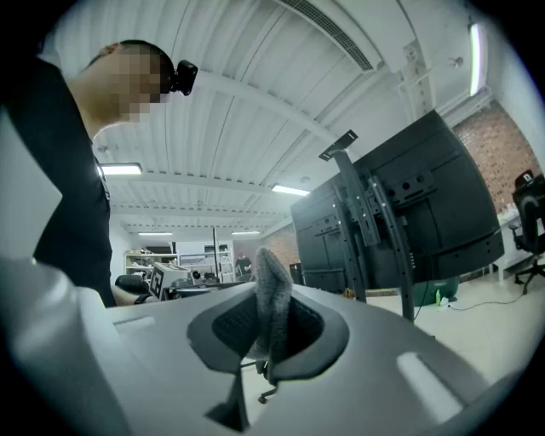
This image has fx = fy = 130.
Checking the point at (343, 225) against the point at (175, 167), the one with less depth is the point at (343, 225).
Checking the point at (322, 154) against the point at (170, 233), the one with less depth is the point at (322, 154).
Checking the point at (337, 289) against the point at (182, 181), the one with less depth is the point at (337, 289).
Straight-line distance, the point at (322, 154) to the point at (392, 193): 0.467 m.
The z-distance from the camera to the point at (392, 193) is 0.469 m.
